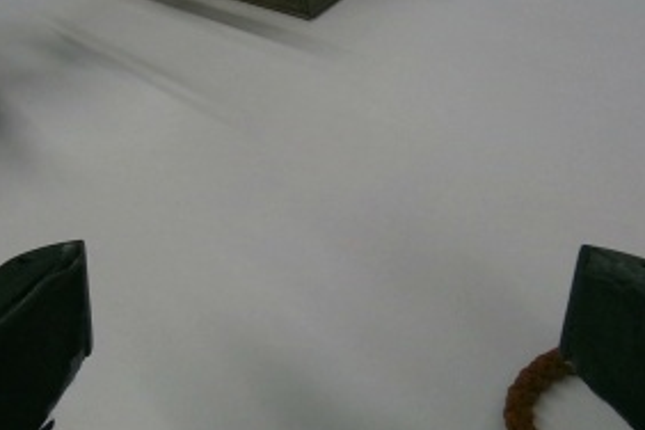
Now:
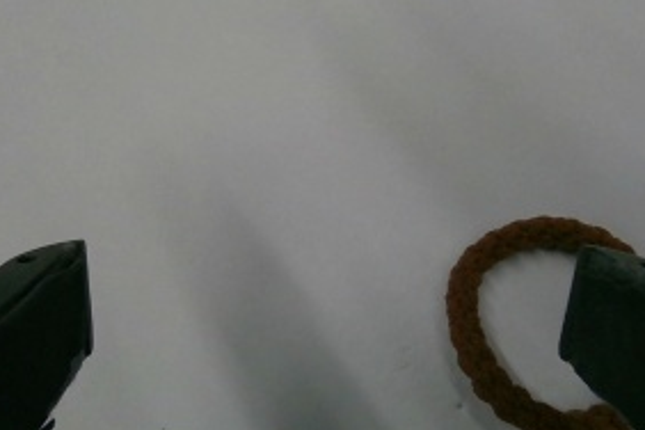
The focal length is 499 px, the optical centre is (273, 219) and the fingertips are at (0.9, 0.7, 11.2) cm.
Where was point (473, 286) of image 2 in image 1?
[529, 403]
